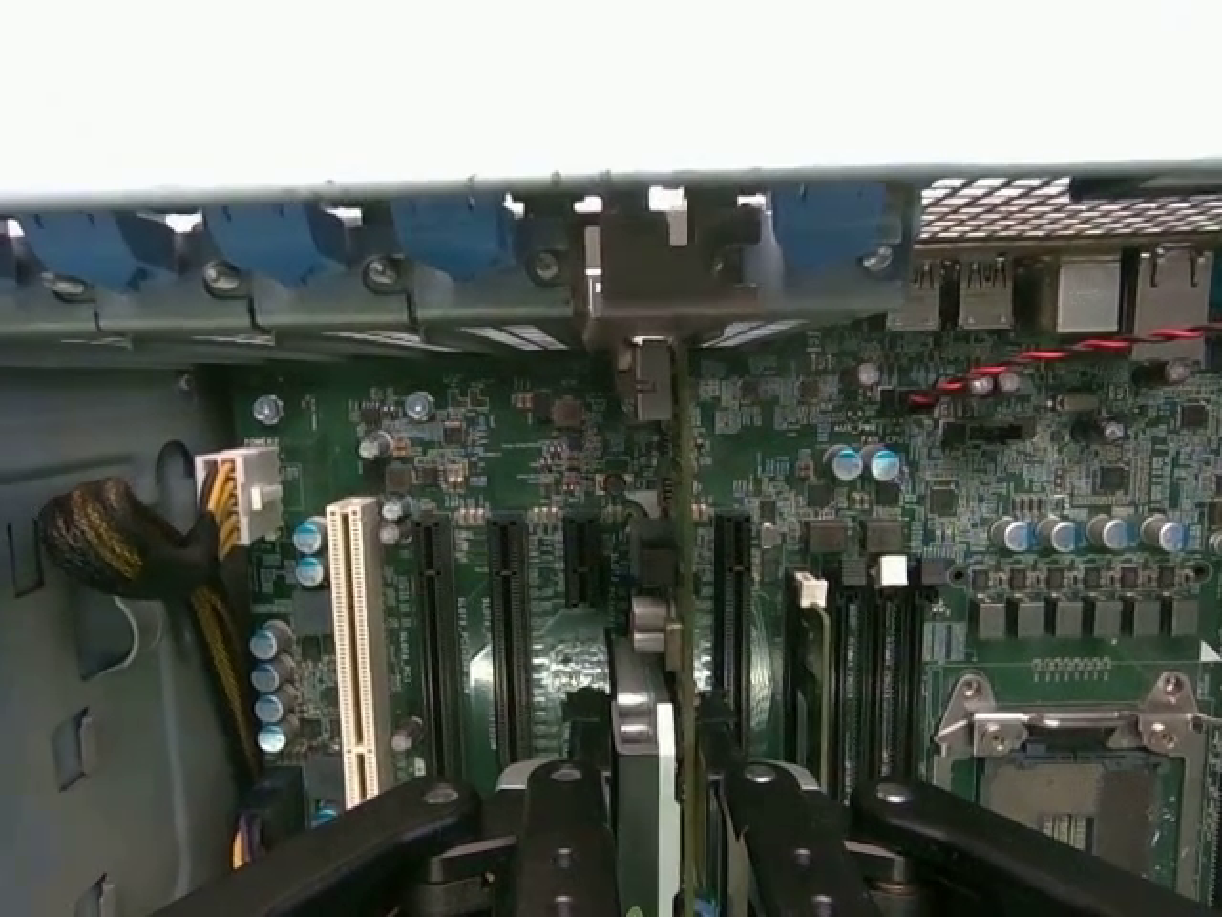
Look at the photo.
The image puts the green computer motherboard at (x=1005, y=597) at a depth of 0.207 m.
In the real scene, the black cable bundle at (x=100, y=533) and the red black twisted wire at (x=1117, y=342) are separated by 0.204 m, point to point.
